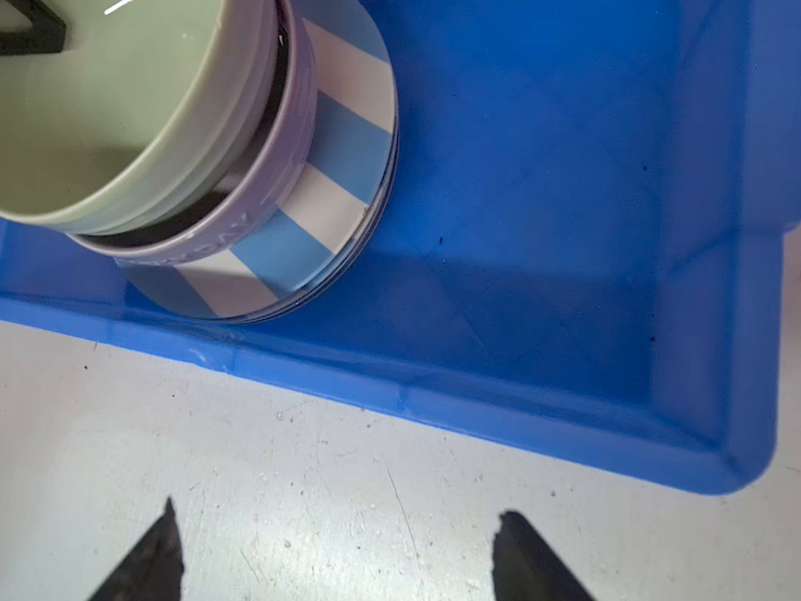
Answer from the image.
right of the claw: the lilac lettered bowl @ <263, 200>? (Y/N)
N

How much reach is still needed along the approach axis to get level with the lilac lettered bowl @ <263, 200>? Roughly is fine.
15 cm

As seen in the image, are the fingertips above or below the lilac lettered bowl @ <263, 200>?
below

